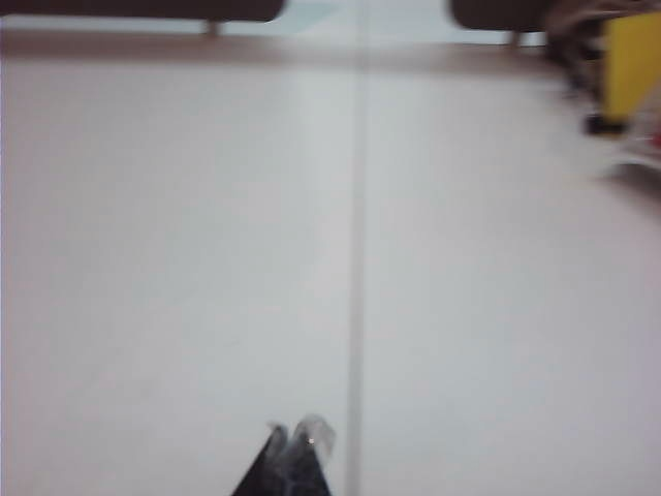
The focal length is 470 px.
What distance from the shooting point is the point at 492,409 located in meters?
0.22

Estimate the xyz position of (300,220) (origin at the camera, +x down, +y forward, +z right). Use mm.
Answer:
(-18, 327, -25)

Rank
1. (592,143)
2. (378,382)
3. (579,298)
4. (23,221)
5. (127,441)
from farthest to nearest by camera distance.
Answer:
(592,143), (23,221), (579,298), (378,382), (127,441)

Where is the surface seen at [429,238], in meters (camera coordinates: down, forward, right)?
(-0.006, 0.316, 0.062)

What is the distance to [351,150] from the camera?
406 millimetres

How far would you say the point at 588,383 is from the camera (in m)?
0.23

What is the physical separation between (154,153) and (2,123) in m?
0.16

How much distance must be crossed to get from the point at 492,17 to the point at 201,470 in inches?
24.08

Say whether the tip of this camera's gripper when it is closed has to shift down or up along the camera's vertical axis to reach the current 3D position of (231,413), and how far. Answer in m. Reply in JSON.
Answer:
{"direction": "down", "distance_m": 0.039}

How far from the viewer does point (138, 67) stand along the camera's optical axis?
1.759 feet

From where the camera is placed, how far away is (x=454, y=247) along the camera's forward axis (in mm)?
310

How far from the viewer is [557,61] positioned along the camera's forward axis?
590 millimetres

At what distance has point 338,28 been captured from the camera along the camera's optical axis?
2.216ft

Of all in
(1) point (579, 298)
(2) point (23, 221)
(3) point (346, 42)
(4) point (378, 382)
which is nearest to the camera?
(4) point (378, 382)

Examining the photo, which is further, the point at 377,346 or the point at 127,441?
the point at 377,346

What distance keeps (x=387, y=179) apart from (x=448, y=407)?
0.20 meters

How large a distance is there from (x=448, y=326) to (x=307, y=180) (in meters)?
0.17

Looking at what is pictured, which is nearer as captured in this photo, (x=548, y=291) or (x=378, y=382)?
(x=378, y=382)

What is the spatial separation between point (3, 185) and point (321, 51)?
15.52 inches

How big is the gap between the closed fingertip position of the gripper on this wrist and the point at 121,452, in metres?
0.14

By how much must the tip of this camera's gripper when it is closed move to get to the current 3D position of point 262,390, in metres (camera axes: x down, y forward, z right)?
(0.031, 0.128, -0.026)

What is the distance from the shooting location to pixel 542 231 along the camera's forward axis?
1.068 feet

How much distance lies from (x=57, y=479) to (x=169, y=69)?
1.506ft

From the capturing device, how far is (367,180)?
370 mm

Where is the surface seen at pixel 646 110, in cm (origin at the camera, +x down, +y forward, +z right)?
(-10.6, 36.4, 23.9)

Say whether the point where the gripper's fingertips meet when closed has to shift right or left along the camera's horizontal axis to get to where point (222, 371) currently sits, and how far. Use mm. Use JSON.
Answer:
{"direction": "left", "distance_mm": 47}

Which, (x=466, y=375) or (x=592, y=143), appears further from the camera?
(x=592, y=143)
